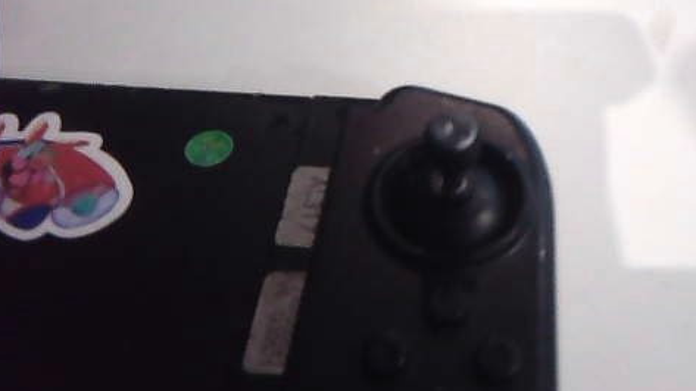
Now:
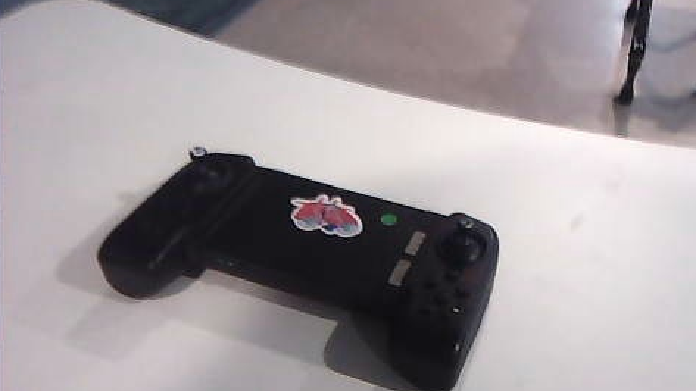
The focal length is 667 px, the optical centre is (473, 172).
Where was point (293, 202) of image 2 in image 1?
out of view
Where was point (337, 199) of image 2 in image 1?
[47, 118]
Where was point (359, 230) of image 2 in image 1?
[123, 202]
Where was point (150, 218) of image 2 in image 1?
out of view
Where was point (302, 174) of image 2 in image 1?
out of view
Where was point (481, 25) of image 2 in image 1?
out of view
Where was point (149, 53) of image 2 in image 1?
out of view
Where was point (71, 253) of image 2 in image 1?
out of view
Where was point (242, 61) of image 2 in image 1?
out of view
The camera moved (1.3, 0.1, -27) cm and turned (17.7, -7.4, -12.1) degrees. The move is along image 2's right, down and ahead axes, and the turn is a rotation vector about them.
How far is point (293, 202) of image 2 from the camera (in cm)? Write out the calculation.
Same point in image 1: out of view, so can't triangulate
Estimated depth ≈ 42.3 cm
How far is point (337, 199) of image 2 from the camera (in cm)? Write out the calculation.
Same point in image 1: (47, 118)
Lens distortion: small
Corrected for the turn = (47, 118) rotated by (-17.7, 7.4, 12.1) degrees = (156, 247)
Shift in x = 156 − 337 = -181 px
Pixels from centre = 156 − 473 = -317 px
Depth = (focal length × move right − pixels from centre × move ahead) / shift = (667 × 1.3 − (-317) × (-27)) / (-181) = (867.1 − 8559) / (-181) = -7691.9 / (-181) = 42.5 cm
